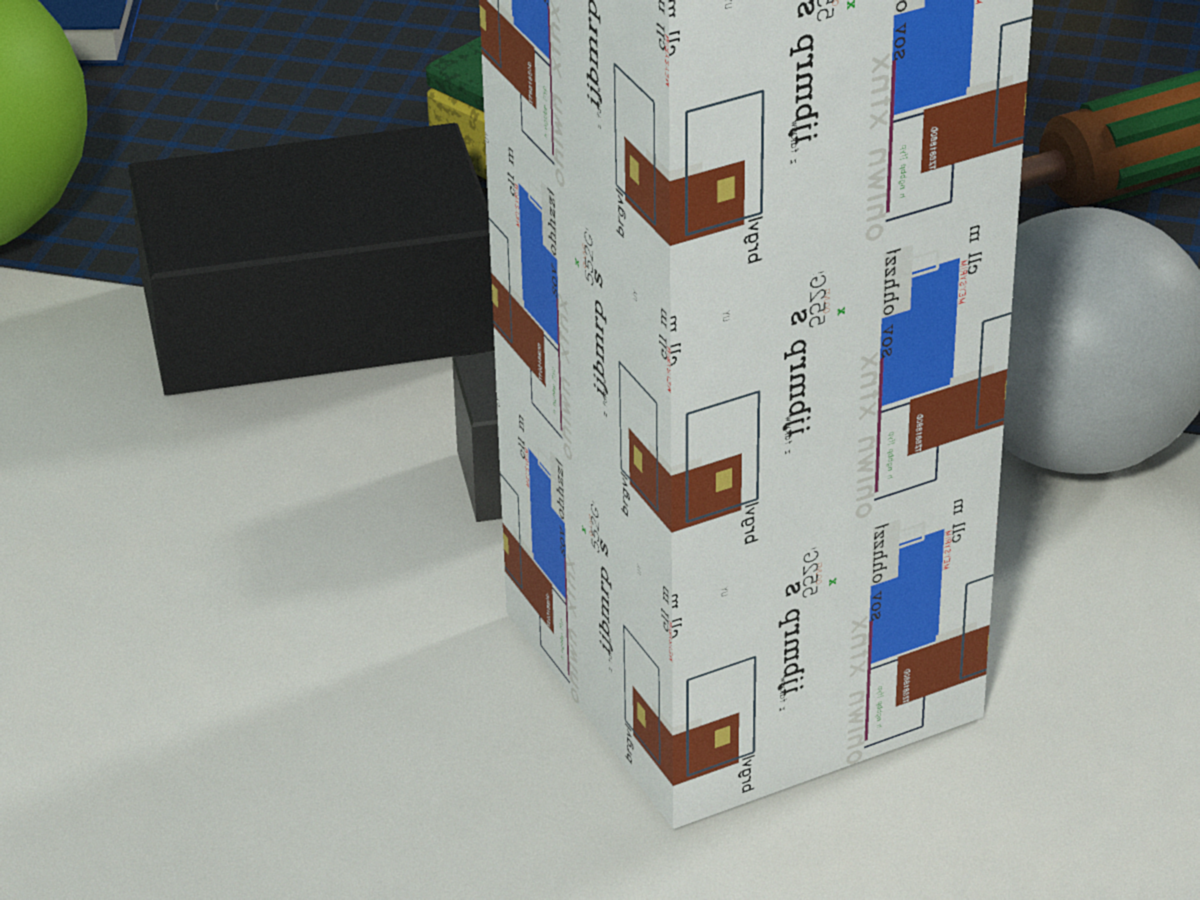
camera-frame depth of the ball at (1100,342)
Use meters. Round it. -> 0.67m.
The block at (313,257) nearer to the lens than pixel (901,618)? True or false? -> False.
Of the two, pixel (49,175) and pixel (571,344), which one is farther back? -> Pixel (49,175).
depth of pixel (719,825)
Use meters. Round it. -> 0.62m.
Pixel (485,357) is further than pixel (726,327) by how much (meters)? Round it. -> 0.15m.
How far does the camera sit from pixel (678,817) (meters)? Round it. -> 0.62m.
